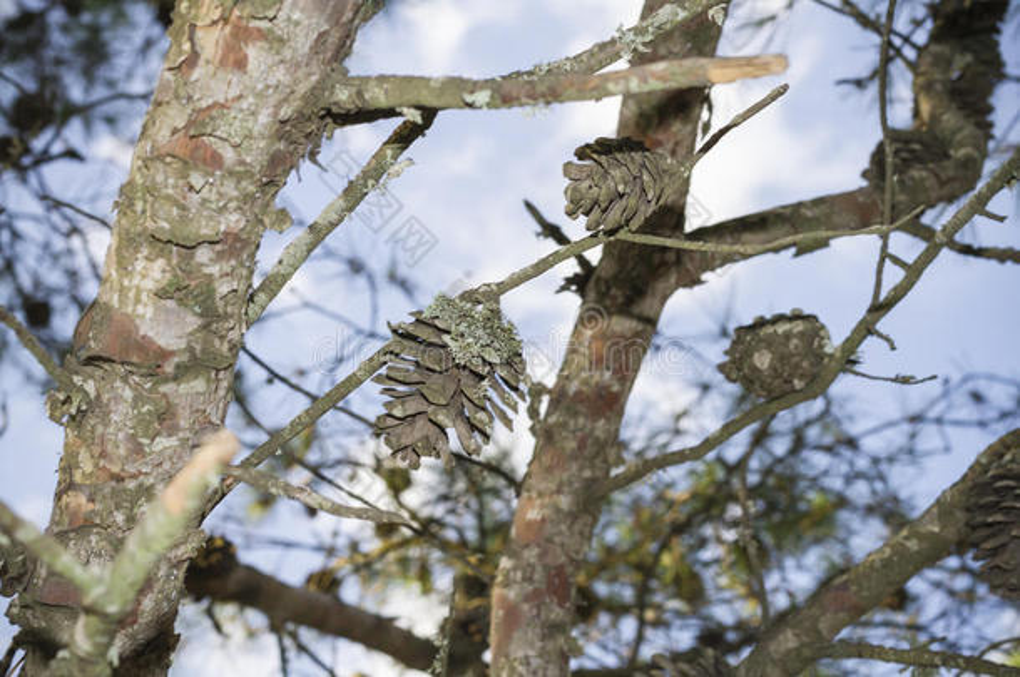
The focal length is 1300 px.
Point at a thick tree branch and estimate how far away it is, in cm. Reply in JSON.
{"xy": [542, 86], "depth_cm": 45.6}
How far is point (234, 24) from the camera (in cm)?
48.2
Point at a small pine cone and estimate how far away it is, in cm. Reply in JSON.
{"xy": [448, 380], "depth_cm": 54.8}
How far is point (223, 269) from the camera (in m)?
0.510
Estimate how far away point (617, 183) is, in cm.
54.8
